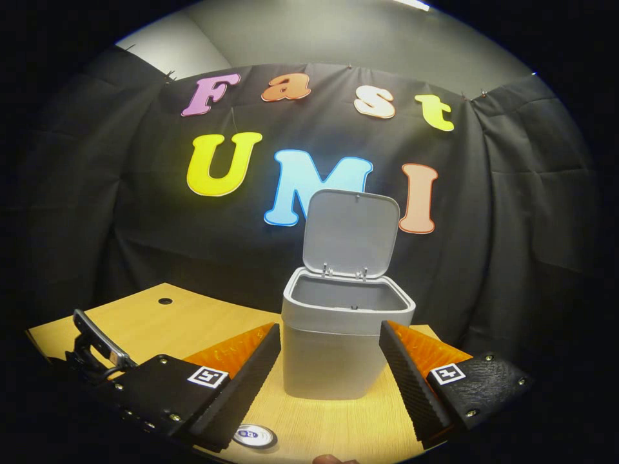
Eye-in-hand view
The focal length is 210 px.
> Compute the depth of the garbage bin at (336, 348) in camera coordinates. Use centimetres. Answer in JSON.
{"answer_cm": 24.4}
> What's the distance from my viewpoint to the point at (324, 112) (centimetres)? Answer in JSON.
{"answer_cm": 68.0}
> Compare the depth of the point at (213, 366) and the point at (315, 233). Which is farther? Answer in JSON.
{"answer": "point at (315, 233)"}
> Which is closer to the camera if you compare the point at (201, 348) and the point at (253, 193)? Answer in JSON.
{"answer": "point at (201, 348)"}
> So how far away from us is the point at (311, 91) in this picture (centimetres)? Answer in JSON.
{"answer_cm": 68.5}
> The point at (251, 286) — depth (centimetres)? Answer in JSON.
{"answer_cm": 69.9}
